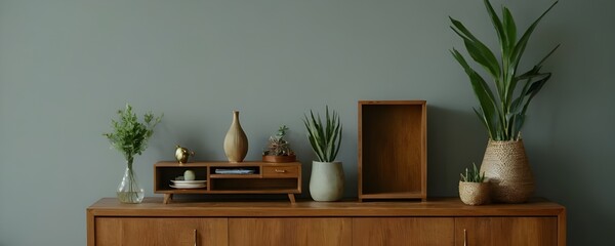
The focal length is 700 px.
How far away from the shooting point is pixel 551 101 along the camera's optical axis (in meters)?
3.56

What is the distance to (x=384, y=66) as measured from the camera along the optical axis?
3.56 metres

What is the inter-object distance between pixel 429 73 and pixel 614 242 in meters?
1.29

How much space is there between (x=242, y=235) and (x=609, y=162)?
6.30 feet

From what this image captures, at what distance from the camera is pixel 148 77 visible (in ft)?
11.6

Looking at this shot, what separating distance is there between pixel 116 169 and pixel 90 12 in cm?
81

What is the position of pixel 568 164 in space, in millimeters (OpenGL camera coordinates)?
(1343, -214, -3578)

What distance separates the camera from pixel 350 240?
10.4ft

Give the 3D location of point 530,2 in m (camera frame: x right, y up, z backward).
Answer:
(1.14, 0.62, -3.55)

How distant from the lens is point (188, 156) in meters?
3.43

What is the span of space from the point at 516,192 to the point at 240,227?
1.31 metres

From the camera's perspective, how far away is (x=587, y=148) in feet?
11.7

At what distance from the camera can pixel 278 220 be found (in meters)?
3.18

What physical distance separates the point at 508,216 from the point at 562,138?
0.66 meters

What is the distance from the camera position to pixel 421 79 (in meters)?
3.56

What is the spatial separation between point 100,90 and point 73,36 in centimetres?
31

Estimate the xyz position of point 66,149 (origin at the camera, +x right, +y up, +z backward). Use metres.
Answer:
(-1.23, -0.13, -3.55)

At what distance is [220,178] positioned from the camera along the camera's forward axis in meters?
3.51
